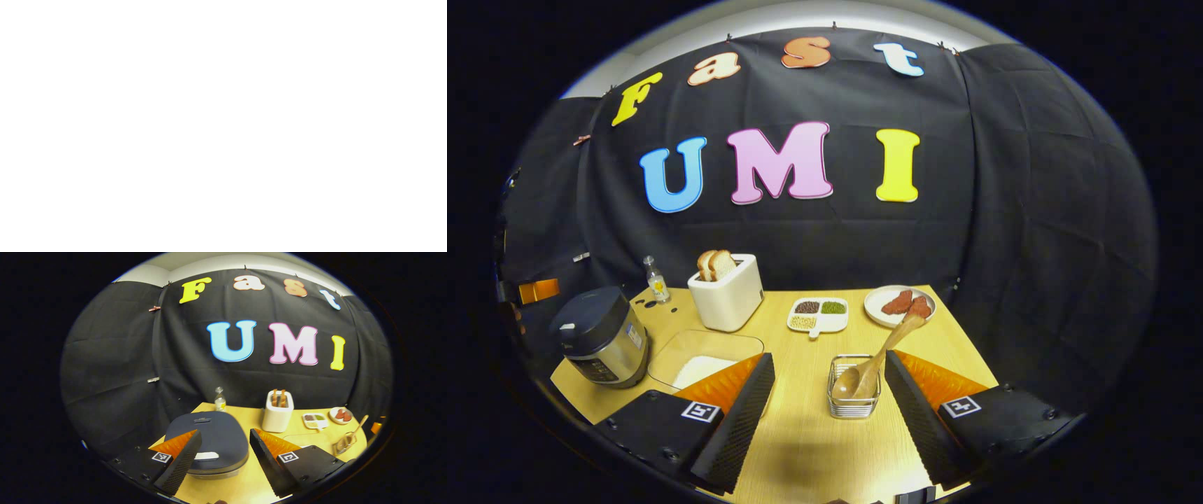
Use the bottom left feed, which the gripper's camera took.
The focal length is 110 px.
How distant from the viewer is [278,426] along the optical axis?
1.376 ft

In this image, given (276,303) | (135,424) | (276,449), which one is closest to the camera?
(276,449)

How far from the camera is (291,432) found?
418 millimetres

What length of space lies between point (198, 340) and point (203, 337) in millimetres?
52

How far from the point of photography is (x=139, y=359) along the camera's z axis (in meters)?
0.670

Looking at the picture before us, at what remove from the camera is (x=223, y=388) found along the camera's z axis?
0.766 meters

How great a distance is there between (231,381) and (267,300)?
2.241 ft

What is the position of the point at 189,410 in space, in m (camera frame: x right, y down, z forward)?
(-0.296, 0.308, 0.920)

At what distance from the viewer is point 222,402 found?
24.00 inches

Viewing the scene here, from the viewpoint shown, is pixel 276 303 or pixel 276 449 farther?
pixel 276 303

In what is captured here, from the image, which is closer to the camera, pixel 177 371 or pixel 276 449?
pixel 276 449

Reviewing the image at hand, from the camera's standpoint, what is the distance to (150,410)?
2.445ft

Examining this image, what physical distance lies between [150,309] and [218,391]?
1010 millimetres

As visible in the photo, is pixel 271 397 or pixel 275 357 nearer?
pixel 271 397

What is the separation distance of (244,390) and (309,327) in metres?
0.675

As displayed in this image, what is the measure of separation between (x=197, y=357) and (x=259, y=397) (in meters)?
0.523

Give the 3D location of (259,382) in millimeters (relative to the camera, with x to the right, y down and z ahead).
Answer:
(230, 18, 690)

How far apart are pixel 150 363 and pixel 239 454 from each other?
3.026ft

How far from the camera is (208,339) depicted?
2.352ft

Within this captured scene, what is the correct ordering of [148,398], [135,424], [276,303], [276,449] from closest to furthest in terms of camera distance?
1. [276,449]
2. [276,303]
3. [135,424]
4. [148,398]

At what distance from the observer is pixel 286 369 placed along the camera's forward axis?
2.035ft

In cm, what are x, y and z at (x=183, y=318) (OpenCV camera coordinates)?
(-32.0, -55.9, 72.0)

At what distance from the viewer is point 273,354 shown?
624 millimetres
